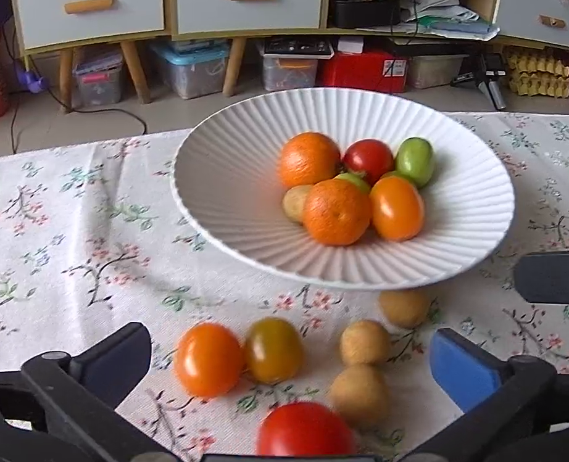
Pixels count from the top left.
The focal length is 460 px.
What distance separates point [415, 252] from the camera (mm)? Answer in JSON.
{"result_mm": 236}

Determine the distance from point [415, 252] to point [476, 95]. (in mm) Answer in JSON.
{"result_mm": 1249}

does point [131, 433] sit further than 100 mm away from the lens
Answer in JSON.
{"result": false}

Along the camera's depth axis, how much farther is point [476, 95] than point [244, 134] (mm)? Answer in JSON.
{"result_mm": 970}

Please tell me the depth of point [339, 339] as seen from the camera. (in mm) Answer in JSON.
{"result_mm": 226}

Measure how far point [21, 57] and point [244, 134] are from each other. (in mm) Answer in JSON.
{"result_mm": 1060}

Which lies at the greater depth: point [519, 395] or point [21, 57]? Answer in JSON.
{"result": "point [21, 57]"}

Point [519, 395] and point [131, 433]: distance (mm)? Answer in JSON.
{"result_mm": 71}

